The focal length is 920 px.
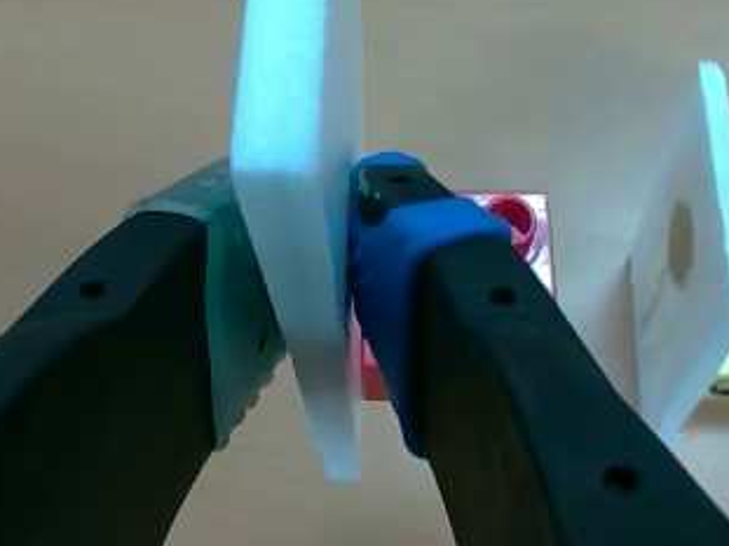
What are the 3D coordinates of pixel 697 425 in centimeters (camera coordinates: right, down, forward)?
(9.0, 4.1, 24.8)

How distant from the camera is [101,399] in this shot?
0.086 metres

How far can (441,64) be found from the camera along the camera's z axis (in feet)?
1.008

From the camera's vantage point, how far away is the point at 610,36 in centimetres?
30.7

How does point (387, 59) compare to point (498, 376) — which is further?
point (387, 59)

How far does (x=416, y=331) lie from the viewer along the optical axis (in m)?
0.103

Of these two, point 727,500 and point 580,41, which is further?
point 580,41

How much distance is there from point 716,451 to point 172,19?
0.229m

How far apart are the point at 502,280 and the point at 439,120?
21.2cm

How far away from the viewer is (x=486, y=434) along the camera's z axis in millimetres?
81

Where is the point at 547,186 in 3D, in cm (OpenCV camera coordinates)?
(5.7, -2.7, 28.3)

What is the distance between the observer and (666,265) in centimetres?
22.0

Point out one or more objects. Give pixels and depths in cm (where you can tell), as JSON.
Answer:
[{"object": "pink brick", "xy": [514, 214]}, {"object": "smaller card", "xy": [709, 230], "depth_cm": 18.6}]

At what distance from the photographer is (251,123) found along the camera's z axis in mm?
79

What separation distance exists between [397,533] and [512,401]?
7.08 inches

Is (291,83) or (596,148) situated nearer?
(291,83)

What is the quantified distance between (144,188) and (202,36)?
0.064 m

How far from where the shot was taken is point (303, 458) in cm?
25.5
